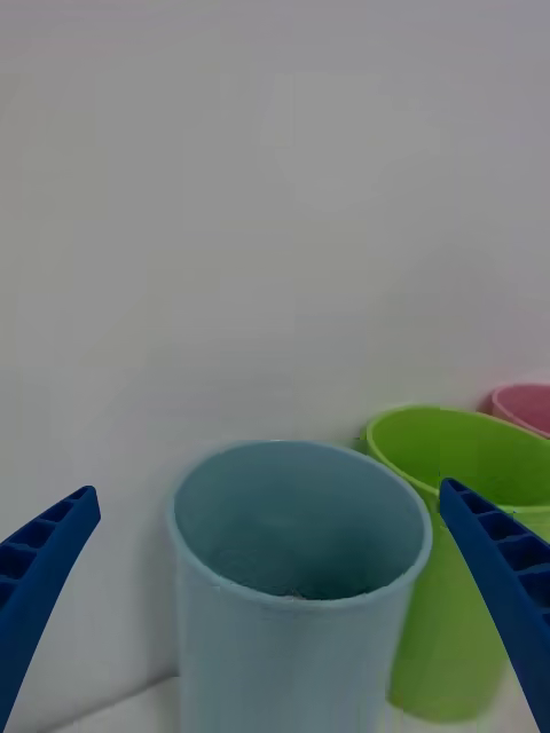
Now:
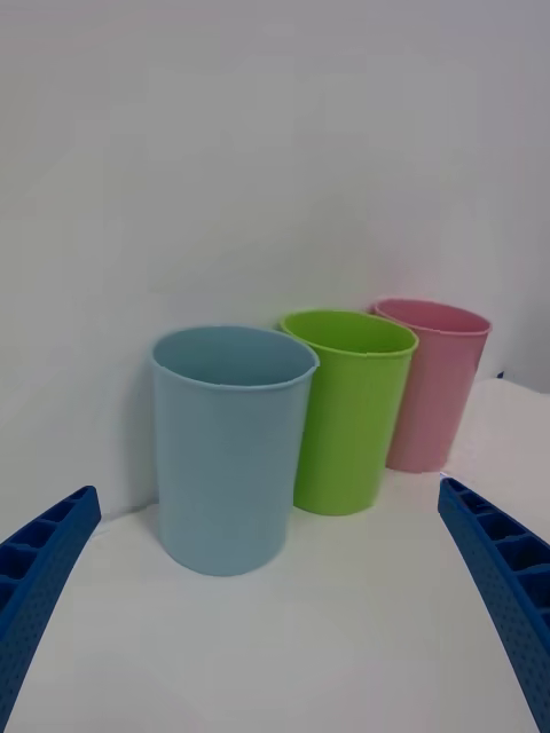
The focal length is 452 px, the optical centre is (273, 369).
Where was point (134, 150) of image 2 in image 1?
[156, 205]
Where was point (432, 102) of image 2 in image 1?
out of view
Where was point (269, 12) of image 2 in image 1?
[361, 0]
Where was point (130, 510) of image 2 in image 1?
[146, 684]
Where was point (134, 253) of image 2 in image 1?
[155, 349]
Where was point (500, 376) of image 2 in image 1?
out of view
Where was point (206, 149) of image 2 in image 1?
[264, 199]
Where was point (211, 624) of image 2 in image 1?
out of view
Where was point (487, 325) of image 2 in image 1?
out of view
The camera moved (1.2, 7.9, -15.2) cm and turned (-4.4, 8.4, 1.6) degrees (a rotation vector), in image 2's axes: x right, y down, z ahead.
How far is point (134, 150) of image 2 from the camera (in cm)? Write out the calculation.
Match in image 1: (156, 205)
Lens distortion: small
With the camera's turn undone = (156, 205) rotated by (4.4, -8.4, -1.6) degrees = (71, 159)
Shift in x = 71 - 134 = -63 px
Pixels from centre = 71 - 273 = -202 px
Depth = (focal length × move right - pixels from centre × move ahead) / shift = (452 × 1.2 - (-202) × (-15.2)) / (-63) = (542.4 - 3070.4) / (-63) = -2528 / (-63) = 40.1 cm
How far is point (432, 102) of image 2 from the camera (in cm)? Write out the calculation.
Match in image 1: out of view, so can't triangulate
Depth ≈ 60.0 cm
